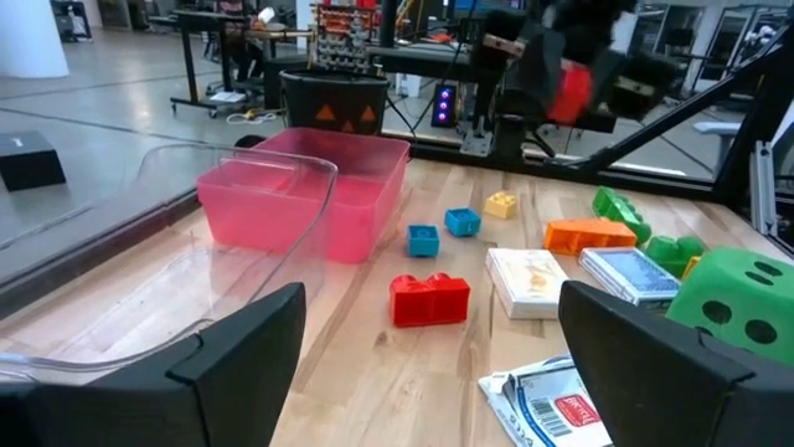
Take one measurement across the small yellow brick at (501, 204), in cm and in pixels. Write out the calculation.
Physical size ≈ 4.3 cm
Opposite edges: (485, 200), (516, 208)
Size in pixels = √((516 - 485)² + (208 - 200)²) = 32 px
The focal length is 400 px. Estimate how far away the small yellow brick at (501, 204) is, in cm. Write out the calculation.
Depth = focal length × physical size / size in pixels = 400 × 4.3 / 32 = 53.8 cm
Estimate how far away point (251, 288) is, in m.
0.36
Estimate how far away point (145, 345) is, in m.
0.29
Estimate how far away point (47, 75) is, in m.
3.93
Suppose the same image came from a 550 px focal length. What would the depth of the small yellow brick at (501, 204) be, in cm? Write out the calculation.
Depth = focal length × physical size / size in pixels = 550 × 4.3 / 32 = 73.9 cm
